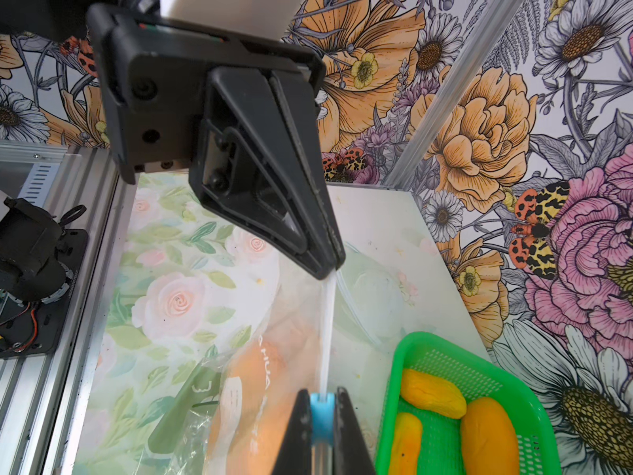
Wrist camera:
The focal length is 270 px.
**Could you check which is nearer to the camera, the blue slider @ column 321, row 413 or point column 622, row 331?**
the blue slider @ column 321, row 413

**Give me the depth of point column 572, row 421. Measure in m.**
0.415 meters

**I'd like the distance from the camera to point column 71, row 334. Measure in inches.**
15.2 inches

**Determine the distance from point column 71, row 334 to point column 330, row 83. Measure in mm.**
610 millimeters

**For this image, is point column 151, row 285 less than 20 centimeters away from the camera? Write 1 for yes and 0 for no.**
0

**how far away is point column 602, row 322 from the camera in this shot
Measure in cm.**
38.6 centimeters

